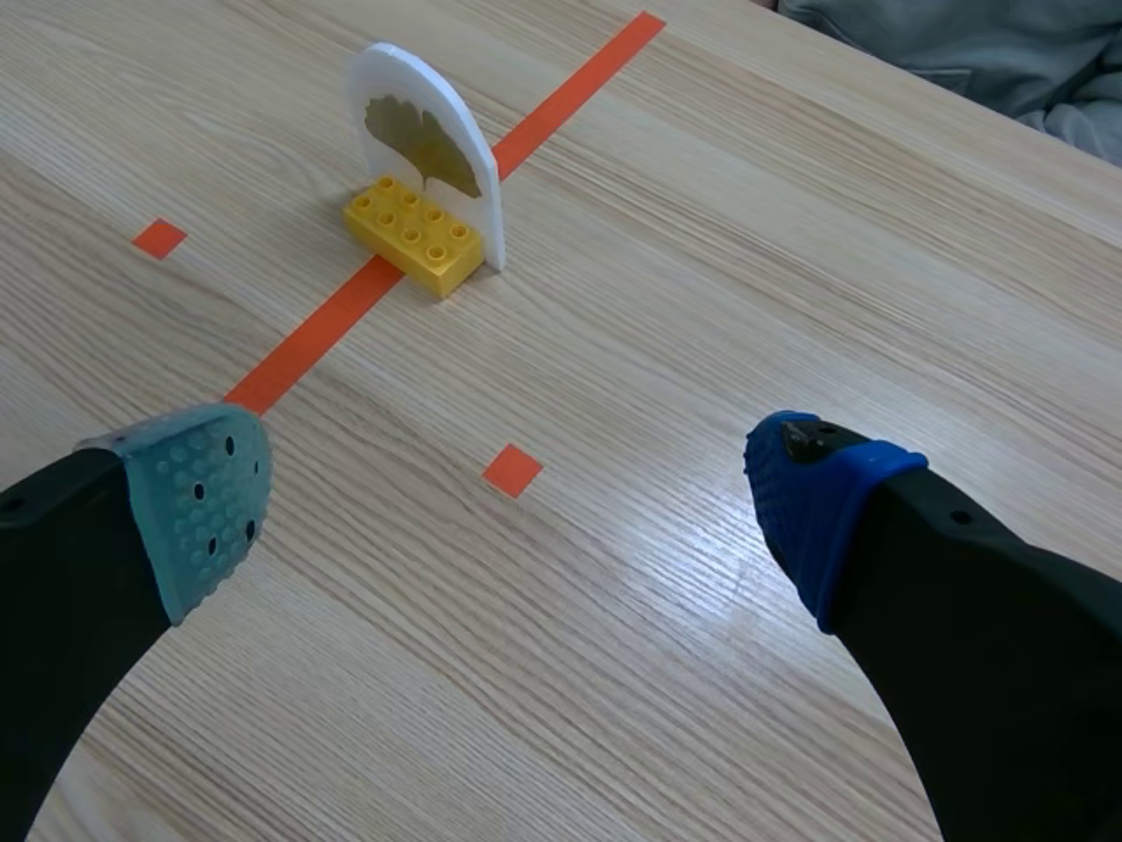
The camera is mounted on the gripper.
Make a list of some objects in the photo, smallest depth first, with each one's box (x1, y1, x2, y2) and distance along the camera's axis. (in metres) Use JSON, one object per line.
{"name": "white arched panel", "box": [345, 44, 505, 270], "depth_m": 0.303}
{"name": "yellow toy brick", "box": [344, 175, 484, 298], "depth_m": 0.329}

